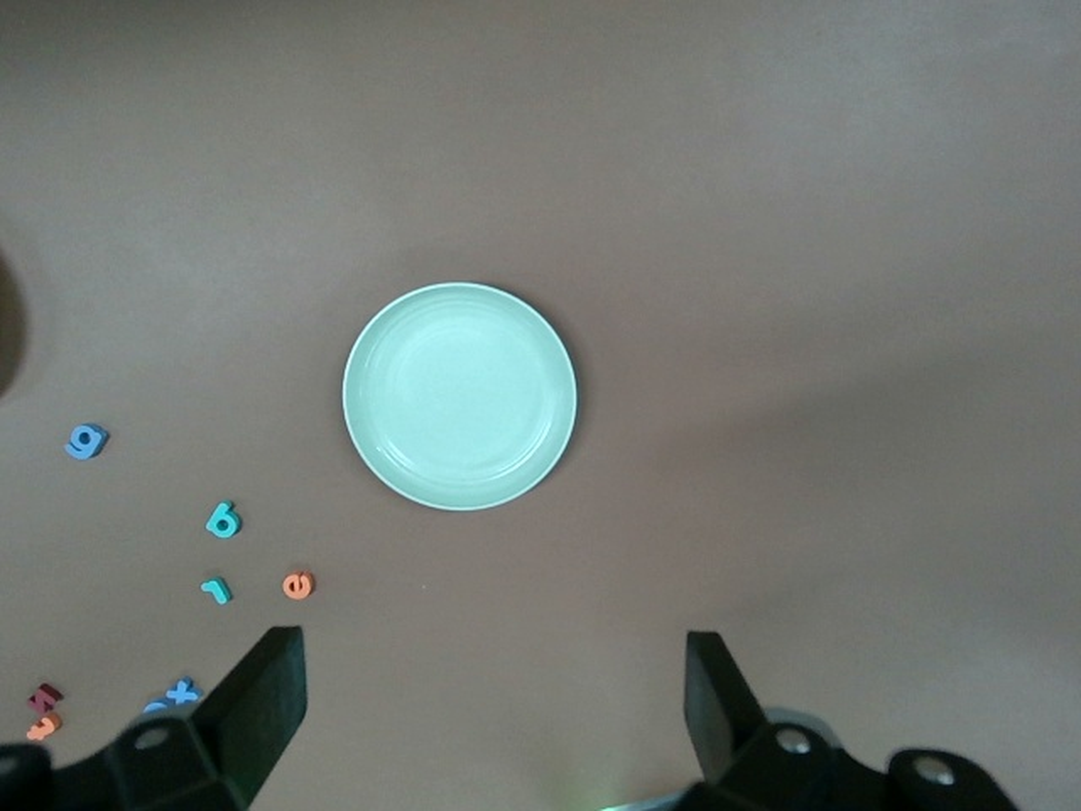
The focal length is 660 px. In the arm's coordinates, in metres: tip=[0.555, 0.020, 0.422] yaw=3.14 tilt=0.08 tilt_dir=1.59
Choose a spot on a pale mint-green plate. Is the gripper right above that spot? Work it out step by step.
Pale mint-green plate: pixel (460, 392)
Where the gripper would land: (526, 386)
Error right in the image ≈ -0.058 m
Error up in the image ≈ -0.005 m
Image right, in the arm's axes = (cos(yaw), sin(yaw)) = (cos(3.14), sin(3.14)) = (-1.000, 0.002)
Image up, in the arm's axes = (-sin(yaw), cos(yaw)) = (-0.002, -1.000)
Move = error right × image right + error up × image up = -0.058 × (-1.000, 0.002) + (-0.005) × (-0.002, -1.000) = (0.058, 0.005) m
New position = tip + move = (0.555, 0.020) + (0.058, 0.005) = (0.613, 0.025) m
Distance to move = √(0.058² + 0.005²) = 0.058 m
Lined up (within 0.02 m)? 0.058 ≥ 0.02, so no
